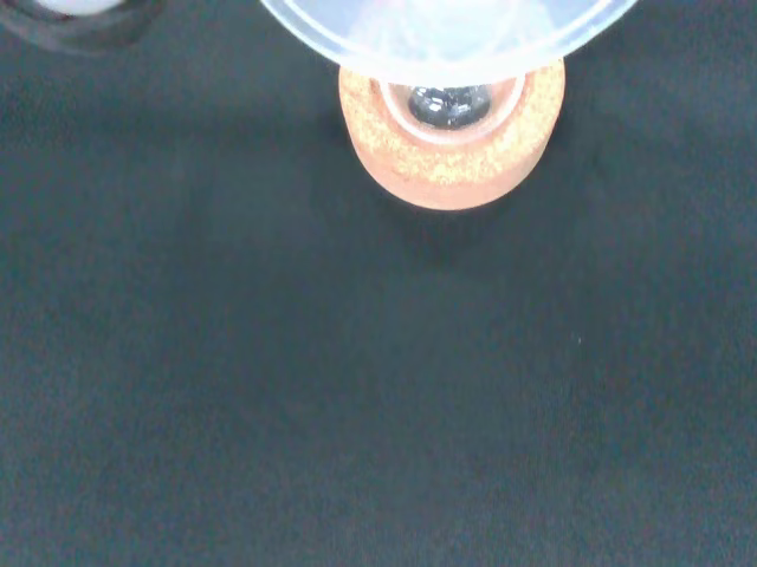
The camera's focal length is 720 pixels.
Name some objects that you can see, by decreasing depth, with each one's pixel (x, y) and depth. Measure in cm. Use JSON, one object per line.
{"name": "round cork ring", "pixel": [418, 171], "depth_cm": 24.8}
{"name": "black round object", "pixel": [452, 108], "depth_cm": 24.6}

